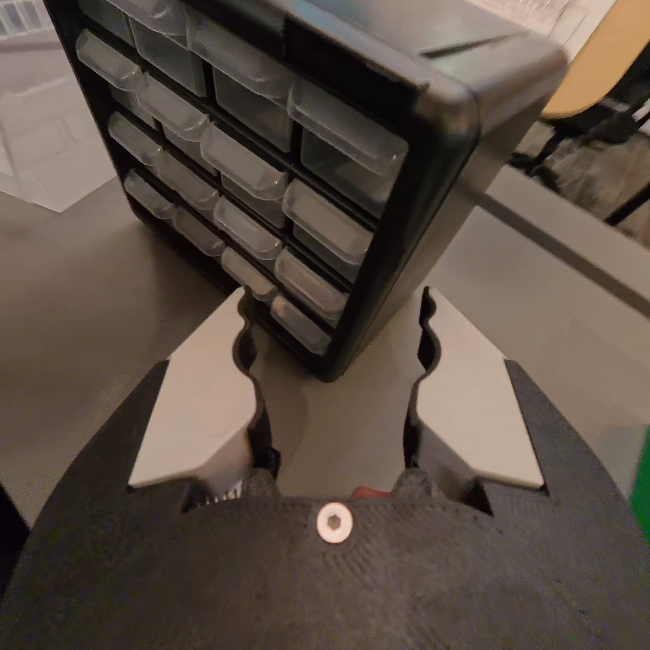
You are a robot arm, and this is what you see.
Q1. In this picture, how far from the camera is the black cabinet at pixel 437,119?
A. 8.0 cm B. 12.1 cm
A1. A. 8.0 cm

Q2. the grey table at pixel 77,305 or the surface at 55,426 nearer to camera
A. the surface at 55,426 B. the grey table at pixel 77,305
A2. A. the surface at 55,426

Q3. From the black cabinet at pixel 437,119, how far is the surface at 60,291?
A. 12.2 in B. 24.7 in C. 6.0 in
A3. A. 12.2 in

